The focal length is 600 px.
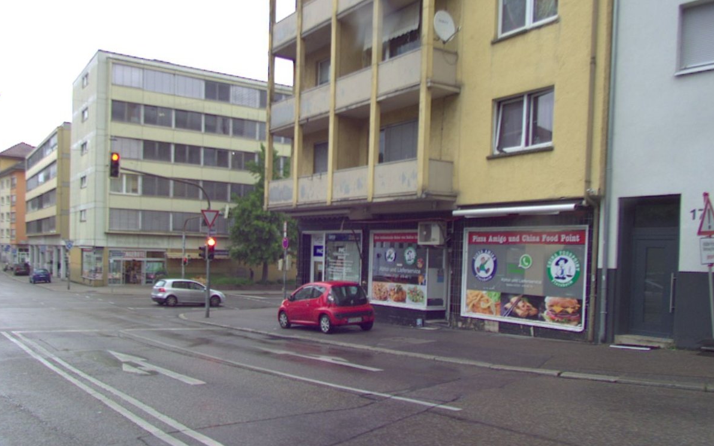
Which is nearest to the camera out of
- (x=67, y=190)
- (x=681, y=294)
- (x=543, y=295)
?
(x=681, y=294)

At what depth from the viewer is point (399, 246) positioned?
21.0m

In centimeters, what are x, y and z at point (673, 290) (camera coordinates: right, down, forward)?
(650, 139, 1329)

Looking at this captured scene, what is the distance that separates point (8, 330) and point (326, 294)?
9.60m

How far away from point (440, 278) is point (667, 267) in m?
6.52

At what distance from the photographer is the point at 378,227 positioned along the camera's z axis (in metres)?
20.1

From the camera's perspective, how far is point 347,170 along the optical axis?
1907cm

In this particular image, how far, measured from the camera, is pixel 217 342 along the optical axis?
50.6 ft

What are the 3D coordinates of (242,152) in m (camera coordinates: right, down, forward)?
(-10.81, -6.43, 56.09)

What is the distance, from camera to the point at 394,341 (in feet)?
49.8

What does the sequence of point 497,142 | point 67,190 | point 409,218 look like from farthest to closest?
point 67,190
point 409,218
point 497,142

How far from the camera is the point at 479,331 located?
16457 millimetres

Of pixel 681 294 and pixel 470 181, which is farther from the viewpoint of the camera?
pixel 470 181

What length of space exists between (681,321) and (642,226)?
214 cm

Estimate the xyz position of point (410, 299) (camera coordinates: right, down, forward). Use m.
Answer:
(1.62, 2.33, 18.83)

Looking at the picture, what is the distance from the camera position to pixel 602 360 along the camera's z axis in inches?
455

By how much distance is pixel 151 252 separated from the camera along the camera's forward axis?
5106 cm

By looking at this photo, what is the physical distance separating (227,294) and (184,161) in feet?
43.8

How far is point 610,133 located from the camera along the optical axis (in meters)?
13.9

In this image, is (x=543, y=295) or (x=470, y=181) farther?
(x=470, y=181)

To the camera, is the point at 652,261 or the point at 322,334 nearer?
the point at 652,261

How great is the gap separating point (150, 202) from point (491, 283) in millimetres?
40431

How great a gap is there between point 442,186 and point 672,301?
19.9 ft
